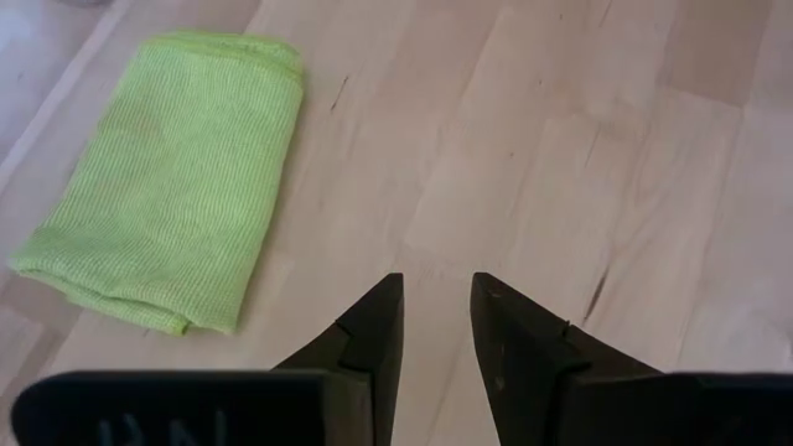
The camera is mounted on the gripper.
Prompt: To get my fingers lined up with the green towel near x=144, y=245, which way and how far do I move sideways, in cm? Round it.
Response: 13 to the left

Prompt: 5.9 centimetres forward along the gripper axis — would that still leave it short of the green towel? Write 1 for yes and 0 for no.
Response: 1

